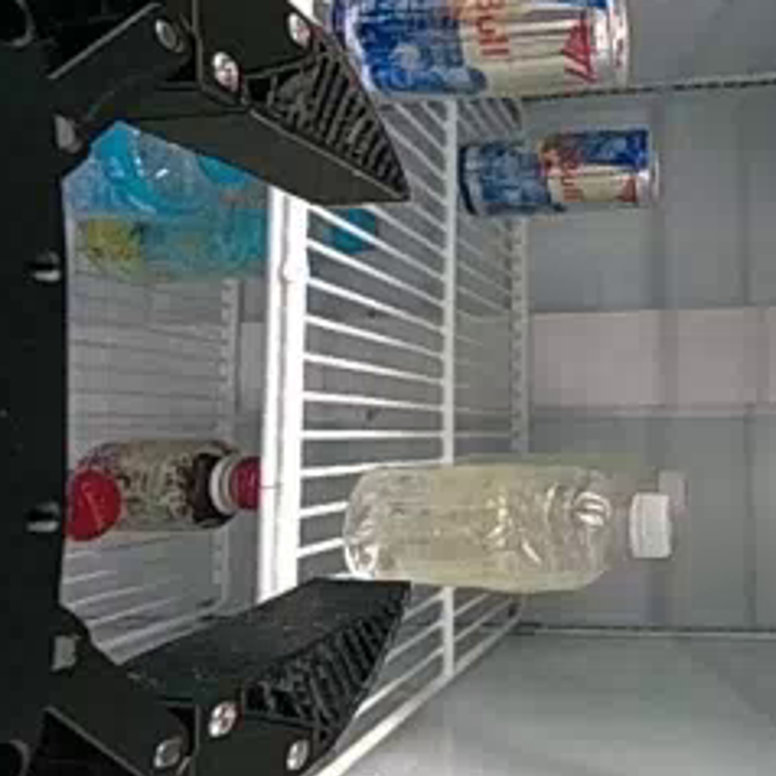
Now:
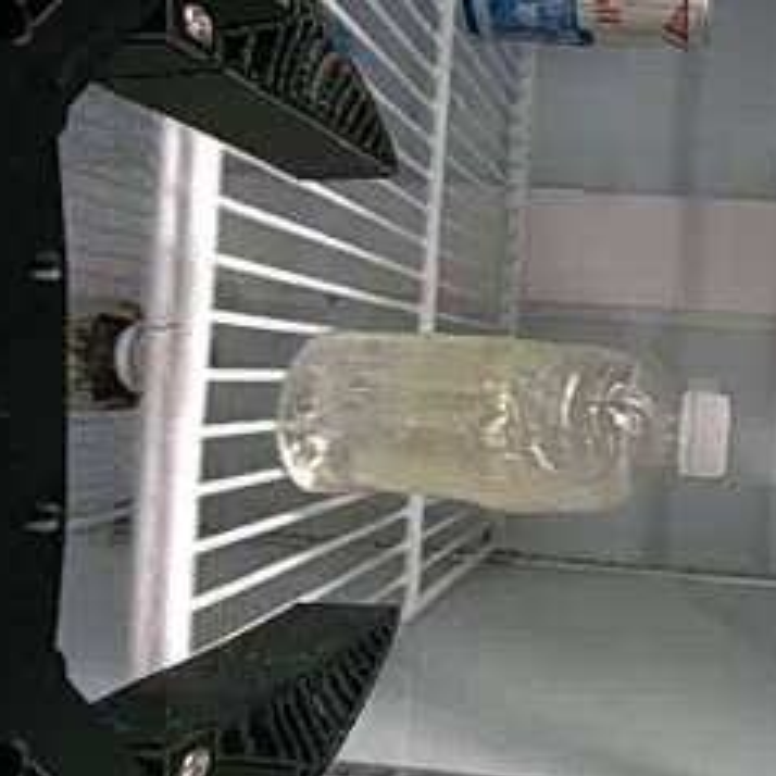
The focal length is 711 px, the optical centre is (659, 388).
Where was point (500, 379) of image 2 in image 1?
[497, 498]
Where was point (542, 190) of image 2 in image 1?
[541, 316]
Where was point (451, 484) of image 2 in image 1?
[467, 576]
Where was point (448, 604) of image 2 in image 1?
[478, 672]
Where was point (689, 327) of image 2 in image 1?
[672, 418]
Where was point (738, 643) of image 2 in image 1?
[719, 689]
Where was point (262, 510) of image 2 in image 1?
hidden
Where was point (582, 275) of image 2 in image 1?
[578, 383]
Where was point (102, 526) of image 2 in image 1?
[194, 625]
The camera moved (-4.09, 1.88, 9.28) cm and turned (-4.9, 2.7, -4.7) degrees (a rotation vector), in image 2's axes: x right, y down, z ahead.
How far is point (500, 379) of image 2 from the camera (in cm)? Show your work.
Same point in image 1: (497, 498)
Lens distortion: small
Corrected for the turn = (497, 498) rotated by (4.9, -2.7, 4.7) degrees = (457, 422)
Disparity in x = 457 - 500 = -43 px
Pixels from centre = 457 - 659 = -202 px
Depth = (focal length * move right - pixels from centre * move ahead) / disparity = (711 * (-4.09) - (-202) * 9.28) / (-43) = (-2907.99 - (-1874.56)) / (-43) = -1033.43 / (-43) = 24.0 cm
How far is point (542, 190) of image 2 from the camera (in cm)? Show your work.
Same point in image 1: (541, 316)
Lens distortion: small
Corrected for the turn = (541, 316) rotated by (4.9, -2.7, 4.7) degrees = (513, 242)
Disparity in y = 242 - 190 = 52 px
Pixels from centre = 242 - 388 = -146 px
Depth = (focal length * move down - pixels from centre * move ahead) / disparity = (711 * 1.88 - (-146) * 9.28) / 52 = (1336.68 - (-1354.88)) / 52 = 2691.56 / 52 = 51.8 cm
